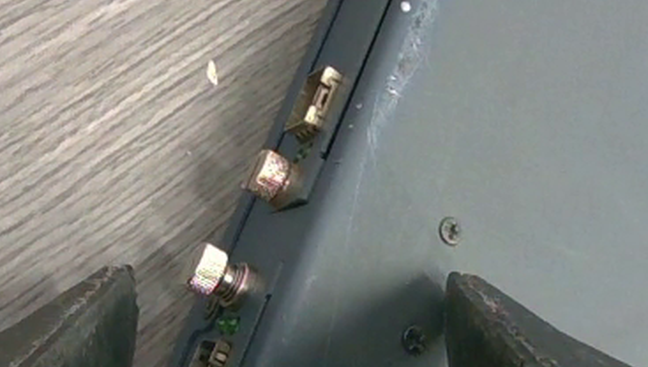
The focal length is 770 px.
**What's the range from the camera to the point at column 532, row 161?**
Roughly 17.2 centimeters

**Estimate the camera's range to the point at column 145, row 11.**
Roughly 17.8 centimeters

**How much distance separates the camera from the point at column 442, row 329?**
Roughly 15.4 centimeters

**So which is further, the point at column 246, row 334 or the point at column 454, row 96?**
The point at column 454, row 96

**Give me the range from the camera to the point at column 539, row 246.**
Roughly 16.9 centimeters

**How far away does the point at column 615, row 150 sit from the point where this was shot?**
Roughly 18.4 centimeters

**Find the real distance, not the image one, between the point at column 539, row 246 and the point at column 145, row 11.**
Roughly 10.5 centimeters

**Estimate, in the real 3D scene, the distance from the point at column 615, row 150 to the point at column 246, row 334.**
Roughly 10.1 centimeters

